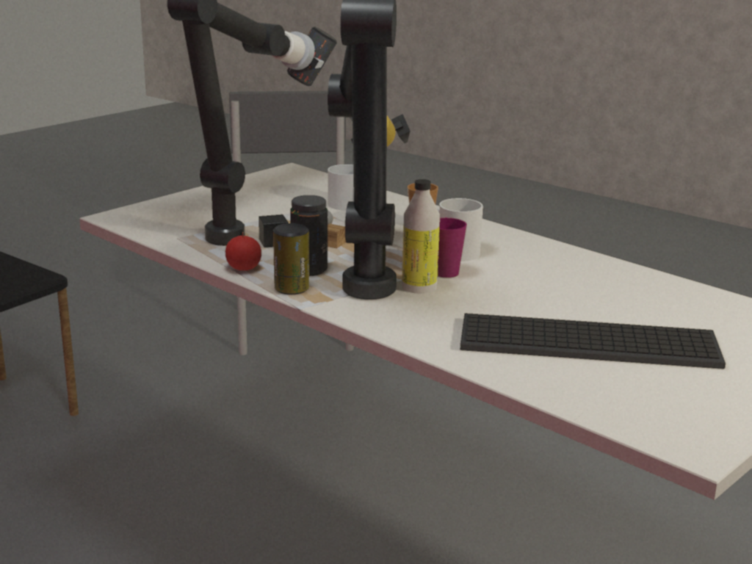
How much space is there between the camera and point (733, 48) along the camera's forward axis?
5.001 meters

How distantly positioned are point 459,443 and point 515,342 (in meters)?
1.534

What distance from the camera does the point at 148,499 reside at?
118.15 inches

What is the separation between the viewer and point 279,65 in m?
6.758

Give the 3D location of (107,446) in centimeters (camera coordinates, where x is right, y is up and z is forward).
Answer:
(-80.5, -49.2, 325.6)

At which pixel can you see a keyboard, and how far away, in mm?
(591, 341), 1830 mm

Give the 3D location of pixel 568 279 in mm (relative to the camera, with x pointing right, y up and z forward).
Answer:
(378, 5, 2132)

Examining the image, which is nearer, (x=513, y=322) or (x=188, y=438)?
(x=513, y=322)

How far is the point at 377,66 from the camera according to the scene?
1822 mm

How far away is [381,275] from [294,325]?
2.082 m

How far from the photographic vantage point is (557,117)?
5.667 metres

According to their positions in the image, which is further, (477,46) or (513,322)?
(477,46)

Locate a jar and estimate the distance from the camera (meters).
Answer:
(316, 225), 2.079 meters

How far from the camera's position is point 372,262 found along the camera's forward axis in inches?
79.11

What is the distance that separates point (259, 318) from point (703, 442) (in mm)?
2734

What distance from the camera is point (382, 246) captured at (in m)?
2.010

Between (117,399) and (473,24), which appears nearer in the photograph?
(117,399)

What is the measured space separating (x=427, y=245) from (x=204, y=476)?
1388 millimetres

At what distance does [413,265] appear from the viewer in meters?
2.033
